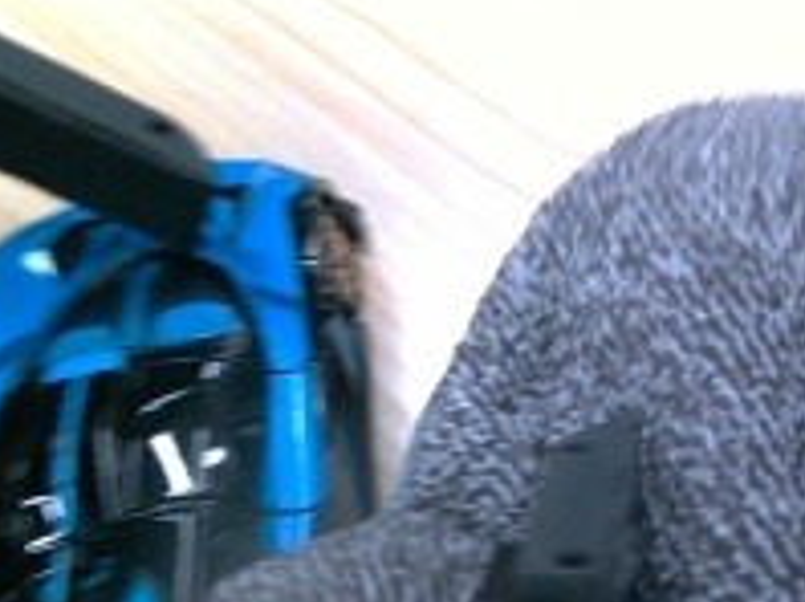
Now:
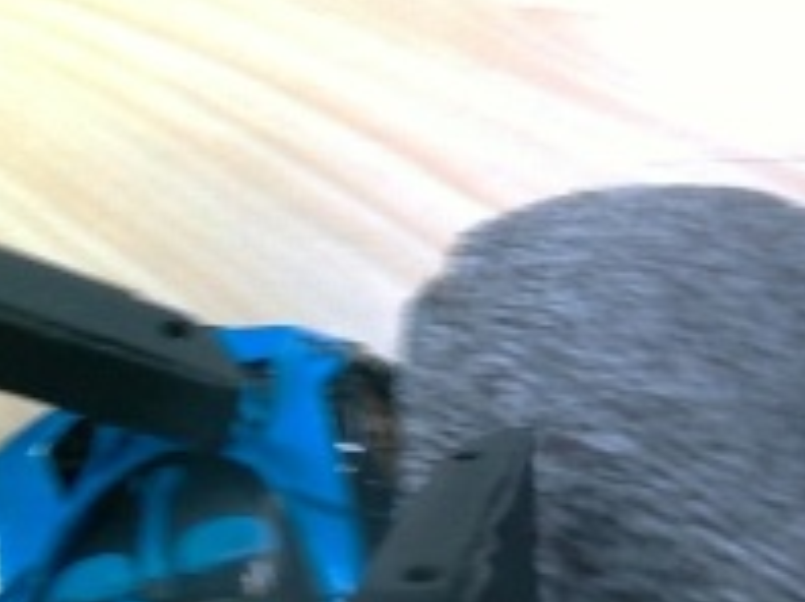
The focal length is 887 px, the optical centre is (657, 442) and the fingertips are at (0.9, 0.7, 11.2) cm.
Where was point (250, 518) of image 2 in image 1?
[216, 305]
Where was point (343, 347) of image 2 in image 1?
[309, 177]
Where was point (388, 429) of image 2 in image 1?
[349, 258]
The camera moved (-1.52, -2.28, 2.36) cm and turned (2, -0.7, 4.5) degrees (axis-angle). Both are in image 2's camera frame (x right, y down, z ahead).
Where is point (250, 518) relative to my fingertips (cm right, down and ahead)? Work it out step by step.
Match in image 1: (216, 305)
Lens distortion: small
Without the rotation = (216, 305) rotated by (-2, 0.7, -4.5) degrees = (223, 371)
Shift in y = 371 - 518 = -147 px
Pixels from centre = 371 - 442 = -71 px
Depth = (focal length × move down - pixels from centre × move ahead) / shift = (887 × (-2.28) - (-71) × 2.36) / (-147) = (-2022.36 - (-167.56)) / (-147) = -1854.8 / (-147) = 12.6 cm
Right of the camera = (x - centre x) × depth / focal length = (250 - 657) × 12.6 / 887 = -5.8 cm
Down from the camera = (y - centre y) × depth / focal length = (518 - 442) × 12.6 / 887 = 1.1 cm
Offset = (right, down, depth) - fingertips = (-5.8, 1.1, 12.6) - (0.9, 0.7, 11.2) = (-6.7, 0.4, 1.4) cm
Between the fingers? no
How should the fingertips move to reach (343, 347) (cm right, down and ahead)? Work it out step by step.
Match in image 1: (309, 177)
Lens distortion: small
Without the rotation = (309, 177) rotated by (-2, 0.7, -4.5) degrees = (306, 239)
Shift in y = 239 - 347 = -108 px
Pixels from centre = 239 - 442 = -203 px
Depth = (focal length × move down - pixels from centre × move ahead) / shift = (887 × (-2.28) - (-203) × 2.36) / (-108) = (-2022.36 - (-479.08)) / (-108) = -1543.28 / (-108) = 14.3 cm
Right of the camera = (x - centre x) × depth / focal length = (343 - 657) × 14.3 / 887 = -5.1 cm
Down from the camera = (y - centre y) × depth / focal length = (347 - 442) × 14.3 / 887 = -1.5 cm
Offset = (right, down, depth) - fingertips = (-5.1, -1.5, 14.3) - (0.9, 0.7, 11.2) = (-6.0, -2.2, 3.1) cm
Between the fingers? no
